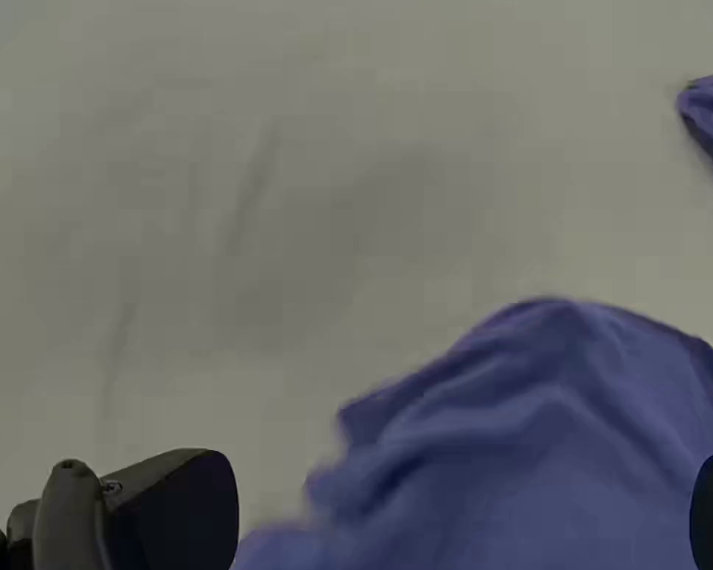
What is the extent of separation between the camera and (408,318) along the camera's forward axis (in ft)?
0.706

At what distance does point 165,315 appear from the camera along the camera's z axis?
22.7cm

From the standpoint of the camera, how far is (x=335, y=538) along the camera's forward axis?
0.573 feet

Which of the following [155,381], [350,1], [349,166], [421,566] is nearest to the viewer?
[421,566]

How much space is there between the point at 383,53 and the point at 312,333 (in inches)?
9.19

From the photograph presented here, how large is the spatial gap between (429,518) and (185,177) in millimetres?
247

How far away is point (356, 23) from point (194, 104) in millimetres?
158

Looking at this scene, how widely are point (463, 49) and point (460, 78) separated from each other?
41mm

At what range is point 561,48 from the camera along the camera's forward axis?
0.305 metres

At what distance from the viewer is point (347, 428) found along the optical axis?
7.68 inches

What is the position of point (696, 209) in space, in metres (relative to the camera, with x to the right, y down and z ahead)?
(0.241, -0.053, 0.227)

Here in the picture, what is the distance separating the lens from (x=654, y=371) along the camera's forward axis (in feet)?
0.615

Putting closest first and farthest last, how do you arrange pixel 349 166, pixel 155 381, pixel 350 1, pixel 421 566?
1. pixel 421 566
2. pixel 155 381
3. pixel 349 166
4. pixel 350 1

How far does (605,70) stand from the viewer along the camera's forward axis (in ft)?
0.955

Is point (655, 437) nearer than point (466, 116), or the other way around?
point (655, 437)

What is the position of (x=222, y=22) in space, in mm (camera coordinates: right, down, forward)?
(-145, -245, 348)

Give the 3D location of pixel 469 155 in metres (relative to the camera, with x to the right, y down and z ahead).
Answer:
(0.071, -0.085, 0.256)

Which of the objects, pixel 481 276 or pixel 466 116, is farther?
pixel 466 116

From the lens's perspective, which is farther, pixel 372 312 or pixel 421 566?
pixel 372 312

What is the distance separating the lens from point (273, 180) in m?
0.259

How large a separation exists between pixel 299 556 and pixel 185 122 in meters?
0.287

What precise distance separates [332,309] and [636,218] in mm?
202

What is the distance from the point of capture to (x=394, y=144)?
263 millimetres
